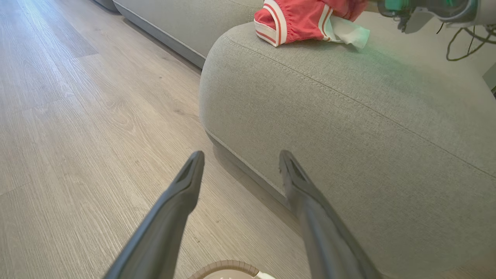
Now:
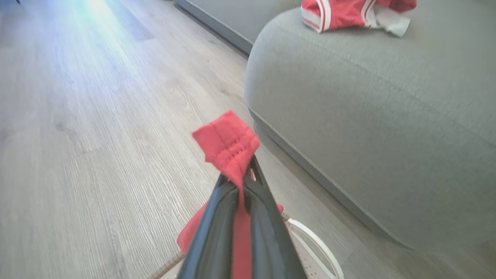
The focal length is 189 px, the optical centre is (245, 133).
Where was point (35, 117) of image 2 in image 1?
out of view
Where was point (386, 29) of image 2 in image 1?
[346, 42]
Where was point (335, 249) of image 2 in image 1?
out of view
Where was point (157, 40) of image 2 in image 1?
[100, 55]
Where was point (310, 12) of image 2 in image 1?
[264, 25]
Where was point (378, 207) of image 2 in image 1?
[355, 238]
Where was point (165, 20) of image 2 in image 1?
[112, 34]
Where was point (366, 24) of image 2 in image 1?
[325, 37]
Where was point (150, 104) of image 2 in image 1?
[86, 130]
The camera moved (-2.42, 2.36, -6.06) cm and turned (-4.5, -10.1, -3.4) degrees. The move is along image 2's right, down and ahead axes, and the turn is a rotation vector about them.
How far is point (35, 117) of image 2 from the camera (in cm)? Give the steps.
Match in image 1: out of view, so can't triangulate
Depth ≈ 60.8 cm
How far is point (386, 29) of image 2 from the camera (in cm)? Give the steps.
Match in image 1: (346, 42)
Lens distortion: too large to triangulate
Depth ≈ 31.3 cm
